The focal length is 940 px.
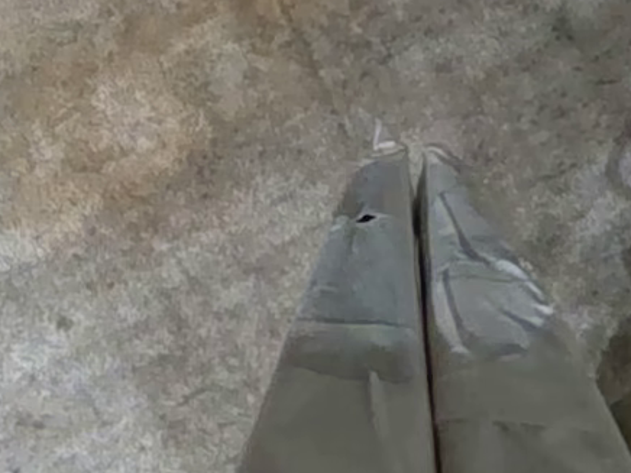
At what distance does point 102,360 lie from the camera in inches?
20.92

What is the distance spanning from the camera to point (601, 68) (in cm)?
48.6

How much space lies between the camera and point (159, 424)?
1.764 ft

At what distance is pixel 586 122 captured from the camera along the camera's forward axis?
19.39 inches

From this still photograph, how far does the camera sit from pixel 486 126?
0.495 metres

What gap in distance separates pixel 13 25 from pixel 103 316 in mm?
164

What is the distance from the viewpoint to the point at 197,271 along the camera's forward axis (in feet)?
1.699

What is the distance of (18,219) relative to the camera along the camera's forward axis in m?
0.517

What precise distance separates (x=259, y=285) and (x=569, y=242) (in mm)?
169

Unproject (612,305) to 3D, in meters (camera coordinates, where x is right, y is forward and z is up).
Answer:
(0.162, 0.512, -0.038)

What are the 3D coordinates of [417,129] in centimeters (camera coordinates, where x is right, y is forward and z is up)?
(5.3, 49.6, 5.6)

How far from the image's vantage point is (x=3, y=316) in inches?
20.81

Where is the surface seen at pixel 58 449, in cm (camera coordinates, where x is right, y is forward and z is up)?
(-14.8, 54.4, -12.2)

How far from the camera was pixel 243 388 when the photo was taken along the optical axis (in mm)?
531
